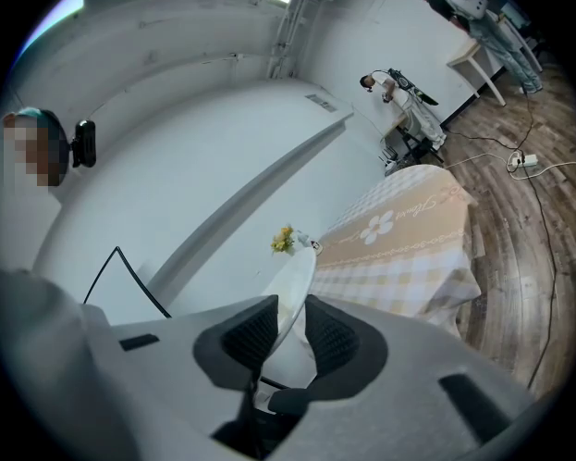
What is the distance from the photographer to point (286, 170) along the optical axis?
1.347 meters

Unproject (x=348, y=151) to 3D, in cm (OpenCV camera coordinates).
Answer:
(85.6, -112.8, 174.0)

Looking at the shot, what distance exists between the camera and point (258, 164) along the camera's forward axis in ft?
3.617

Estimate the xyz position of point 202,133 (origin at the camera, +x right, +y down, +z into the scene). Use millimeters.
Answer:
(-824, -915, 1051)

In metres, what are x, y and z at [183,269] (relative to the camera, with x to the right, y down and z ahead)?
(-0.757, 0.288, 0.866)

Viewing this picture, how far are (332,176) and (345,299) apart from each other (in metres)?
1.402

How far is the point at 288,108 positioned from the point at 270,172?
3.691ft

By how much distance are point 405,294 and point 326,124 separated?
2.104 m

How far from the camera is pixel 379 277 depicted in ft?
1.156

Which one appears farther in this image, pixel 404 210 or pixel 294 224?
pixel 294 224

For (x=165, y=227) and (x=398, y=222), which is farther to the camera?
(x=165, y=227)

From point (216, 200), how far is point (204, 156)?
1.481 feet

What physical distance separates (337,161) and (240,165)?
1.203m

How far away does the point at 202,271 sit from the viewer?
90.6 cm

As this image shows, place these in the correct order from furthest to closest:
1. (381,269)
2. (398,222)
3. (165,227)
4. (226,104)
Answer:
(226,104)
(165,227)
(398,222)
(381,269)

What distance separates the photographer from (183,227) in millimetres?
805

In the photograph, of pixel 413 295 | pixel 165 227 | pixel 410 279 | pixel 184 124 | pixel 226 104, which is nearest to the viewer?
pixel 413 295

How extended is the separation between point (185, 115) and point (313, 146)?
1560mm

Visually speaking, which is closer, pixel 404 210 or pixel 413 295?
pixel 413 295

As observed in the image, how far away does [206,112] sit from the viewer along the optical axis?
3.762 ft

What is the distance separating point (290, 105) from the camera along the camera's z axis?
1.543 m

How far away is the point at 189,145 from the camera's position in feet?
3.218

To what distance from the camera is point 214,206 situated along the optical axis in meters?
0.903
